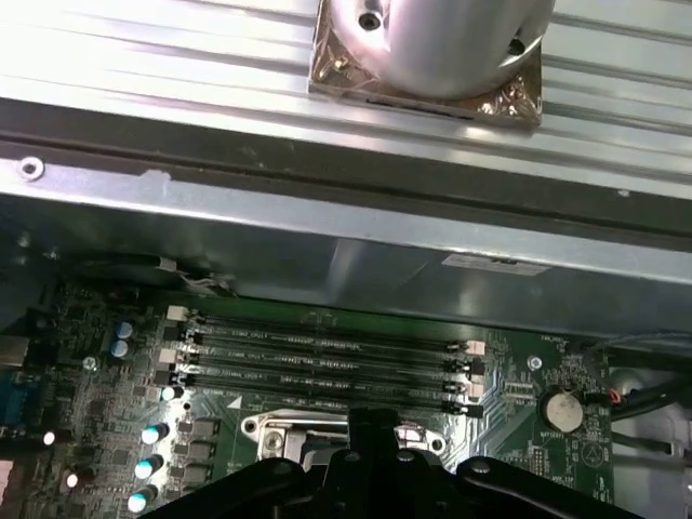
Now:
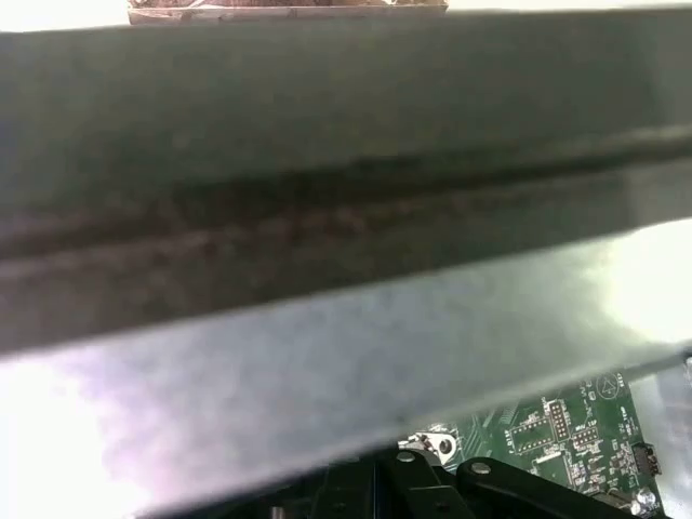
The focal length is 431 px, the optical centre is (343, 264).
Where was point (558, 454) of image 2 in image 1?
hidden
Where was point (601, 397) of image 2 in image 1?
[583, 461]
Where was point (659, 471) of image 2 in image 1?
out of view
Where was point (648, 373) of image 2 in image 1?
[640, 466]
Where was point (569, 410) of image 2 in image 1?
[550, 460]
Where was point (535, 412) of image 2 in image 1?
[520, 450]
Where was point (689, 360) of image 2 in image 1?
[689, 471]
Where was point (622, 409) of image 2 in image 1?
[601, 479]
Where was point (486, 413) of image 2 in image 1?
[477, 433]
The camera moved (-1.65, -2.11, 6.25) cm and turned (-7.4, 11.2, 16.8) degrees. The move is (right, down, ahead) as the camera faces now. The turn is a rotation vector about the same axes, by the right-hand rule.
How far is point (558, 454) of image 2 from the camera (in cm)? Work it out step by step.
Same point in image 1: hidden, so can't triangulate
Estimated depth ~ 18.2 cm
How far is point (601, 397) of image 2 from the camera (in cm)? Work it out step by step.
Same point in image 1: (583, 461)
Lens distortion: small
Corrected for the turn = (583, 461) rotated by (7.4, -11.2, -16.8) degrees = (509, 328)
Shift in x = 509 - 601 = -92 px
Pixels from centre = 509 - 343 = 166 px
Depth = (focal length * move right - pixels from centre * move ahead) / shift = (431 * (-1.65) - 166 * 6.25) / (-92) = (-711.15 - 1037.5) / (-92) = -1748.65 / (-92) = 19.0 cm
